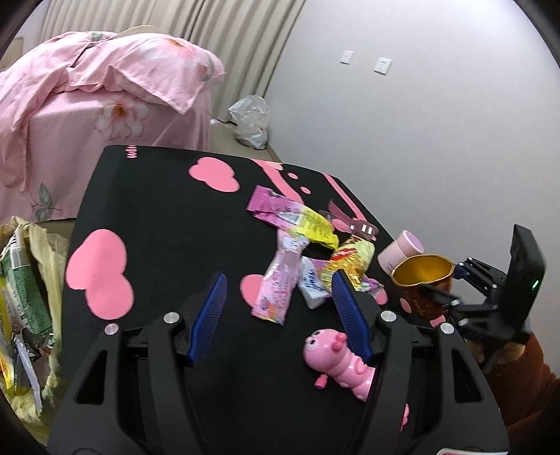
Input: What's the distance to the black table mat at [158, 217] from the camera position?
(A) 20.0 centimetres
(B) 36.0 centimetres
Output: (A)
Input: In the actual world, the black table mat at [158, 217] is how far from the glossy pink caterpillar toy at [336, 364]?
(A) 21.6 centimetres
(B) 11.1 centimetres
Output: (A)
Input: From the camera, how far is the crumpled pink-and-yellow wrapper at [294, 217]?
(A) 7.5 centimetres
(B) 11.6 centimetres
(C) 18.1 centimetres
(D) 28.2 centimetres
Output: (D)
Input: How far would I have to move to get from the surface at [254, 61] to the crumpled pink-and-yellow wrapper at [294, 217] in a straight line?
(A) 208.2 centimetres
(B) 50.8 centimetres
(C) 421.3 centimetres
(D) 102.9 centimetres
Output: (A)
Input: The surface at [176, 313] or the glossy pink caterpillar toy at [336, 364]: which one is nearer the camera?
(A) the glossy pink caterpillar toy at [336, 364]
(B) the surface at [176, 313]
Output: (B)
